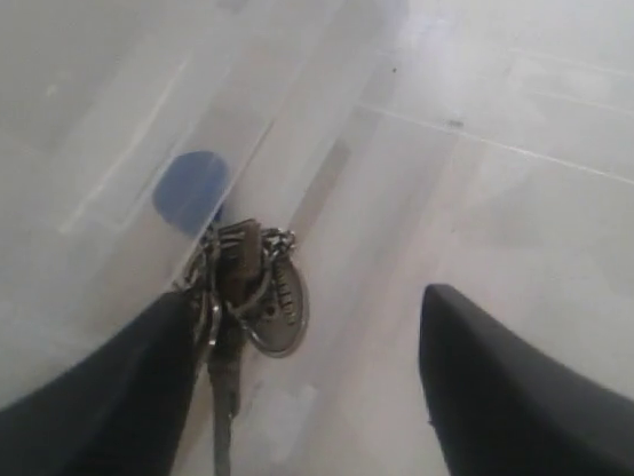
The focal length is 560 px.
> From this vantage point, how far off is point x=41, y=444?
6.4 cm
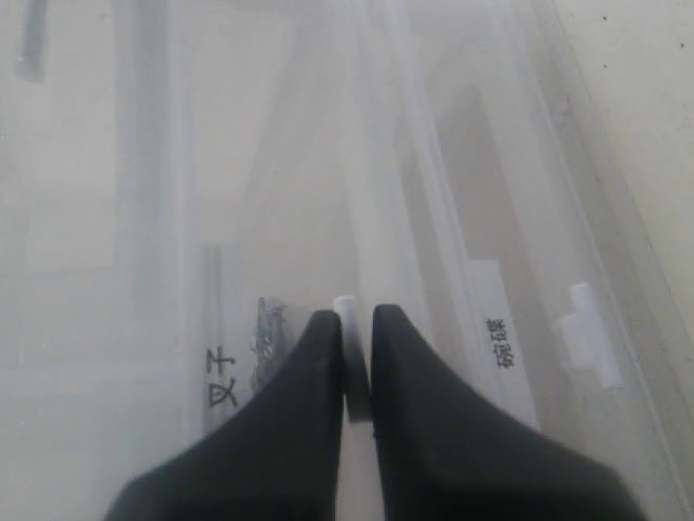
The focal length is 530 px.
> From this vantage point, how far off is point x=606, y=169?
19.1 cm
